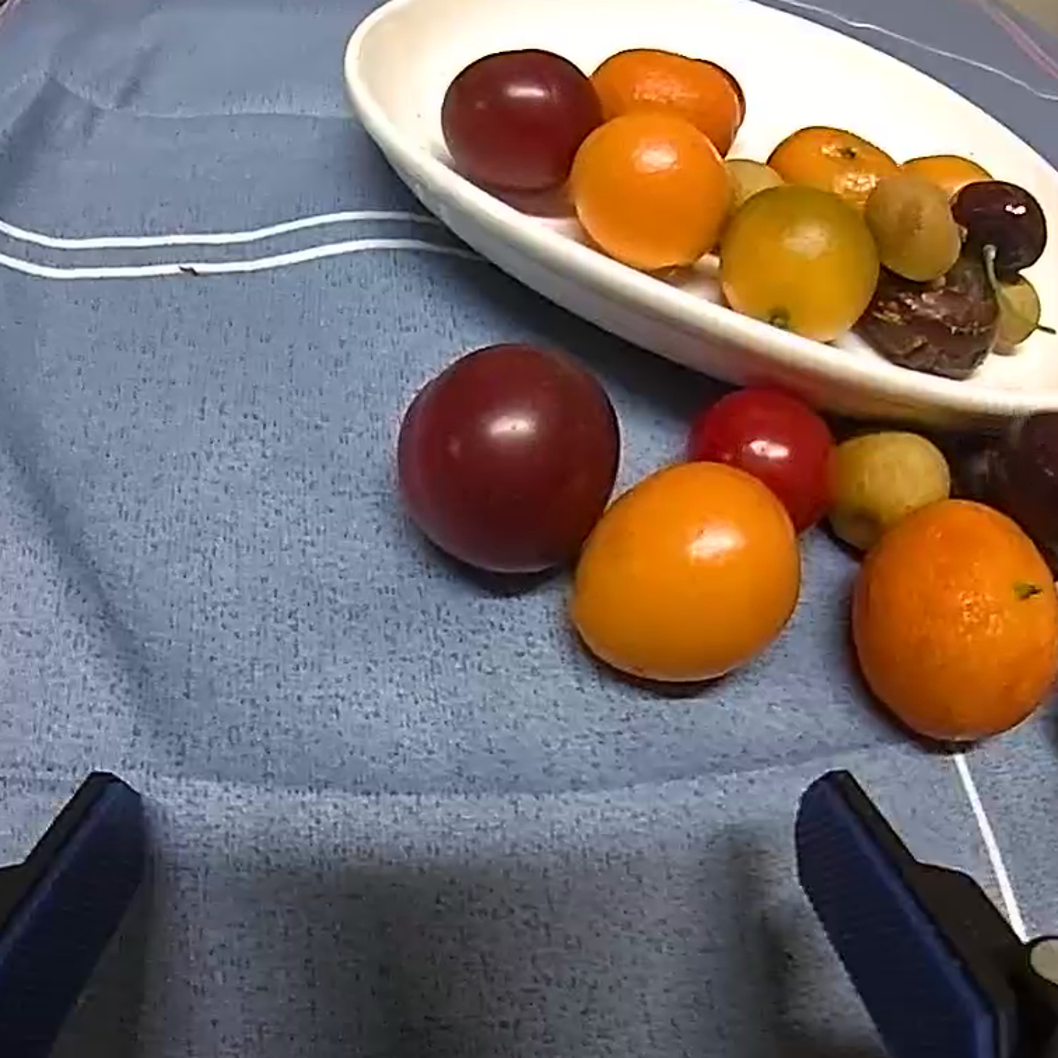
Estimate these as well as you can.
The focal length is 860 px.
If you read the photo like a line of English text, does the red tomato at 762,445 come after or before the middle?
After.
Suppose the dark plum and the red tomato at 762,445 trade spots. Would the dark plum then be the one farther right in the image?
Yes.
